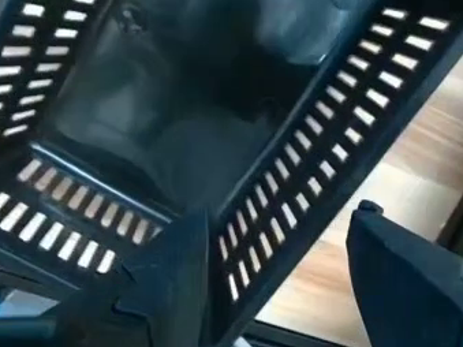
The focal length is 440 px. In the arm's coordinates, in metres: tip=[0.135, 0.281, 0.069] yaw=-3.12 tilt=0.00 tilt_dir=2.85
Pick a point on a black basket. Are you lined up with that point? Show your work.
Black basket: at (202, 93)
Going straight down, the gripper lands at: (263, 124)
Offset right in the image ≈ -0.025 m
Offset up in the image ≈ 0.014 m
Image right, in the arm's axes = (cos(yaw), sin(yaw)) = (cos(-3.12), sin(-3.12)) = (-1.000, -0.022)
Image up, in the arm's axes = (-sin(yaw), cos(yaw)) = (0.022, -1.000)
Move = offset right × image right + offset up × image up = -0.025 × (-1.000, -0.022) + 0.014 × (0.022, -1.000) = (0.025, -0.013) m
Goal = tip + move = (0.135, 0.281) + (0.025, -0.013) = (0.160, 0.268) m
Length of the move = √(0.025² + (-0.013)²) = 0.028 m
Lined up (within 0.02 m)? 0.028 ≥ 0.02, so no
